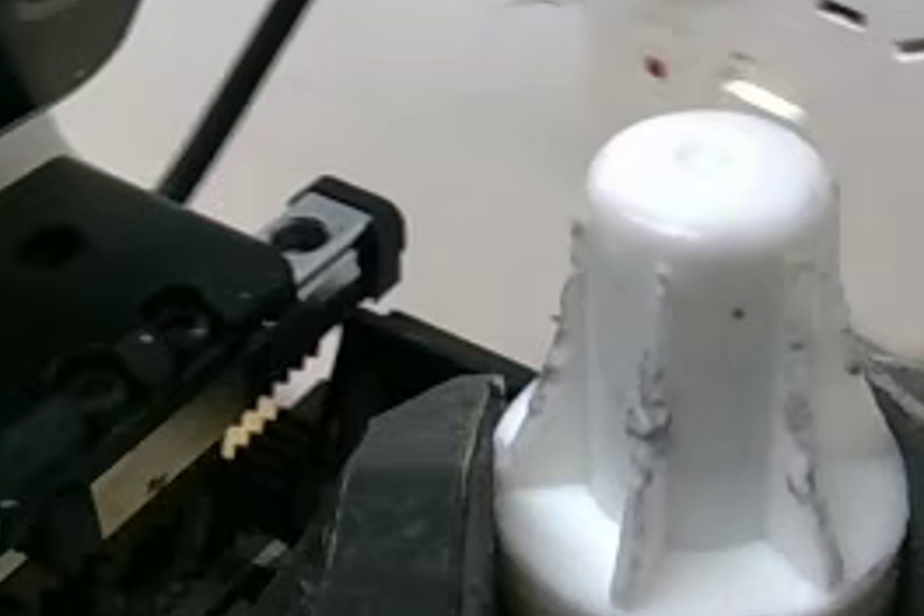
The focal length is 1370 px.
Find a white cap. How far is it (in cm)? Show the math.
Pixel: (705, 502)
Edges: (498, 472), (901, 472)
Apparent size = 901 - 498 = 403 px
Actual size ≈ 2.4 cm
Distance = focal length · actual size / apparent size = 1370 · 2.4 / 403 = 8.2 cm
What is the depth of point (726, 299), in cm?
7.2
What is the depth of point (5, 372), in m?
0.119
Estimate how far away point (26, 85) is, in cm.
11.9
